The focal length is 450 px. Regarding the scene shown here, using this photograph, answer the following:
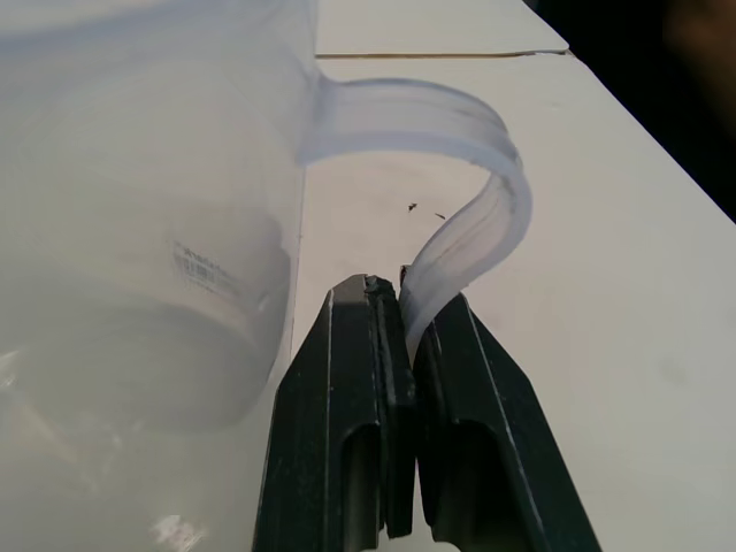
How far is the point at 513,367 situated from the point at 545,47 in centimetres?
30.7

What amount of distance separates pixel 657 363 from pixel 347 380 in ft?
0.382

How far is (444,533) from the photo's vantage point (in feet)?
0.215

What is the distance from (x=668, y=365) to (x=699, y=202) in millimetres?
102

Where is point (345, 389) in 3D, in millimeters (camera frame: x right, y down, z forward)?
(-3, 16, 61)

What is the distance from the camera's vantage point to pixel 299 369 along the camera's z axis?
65 mm

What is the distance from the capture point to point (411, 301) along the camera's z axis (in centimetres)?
7.3

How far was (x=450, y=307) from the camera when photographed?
7.1cm

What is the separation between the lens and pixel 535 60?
0.938 feet

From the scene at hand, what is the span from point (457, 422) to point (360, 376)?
0.046 ft

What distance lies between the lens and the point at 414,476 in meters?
0.064

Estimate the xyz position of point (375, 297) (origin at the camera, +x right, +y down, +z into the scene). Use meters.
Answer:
(0.002, 0.004, 0.075)

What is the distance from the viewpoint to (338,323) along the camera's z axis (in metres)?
0.070

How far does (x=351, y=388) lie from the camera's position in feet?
0.200

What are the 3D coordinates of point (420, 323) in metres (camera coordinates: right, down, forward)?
(0.008, 0.008, 0.070)

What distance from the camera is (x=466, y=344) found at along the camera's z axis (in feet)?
0.219
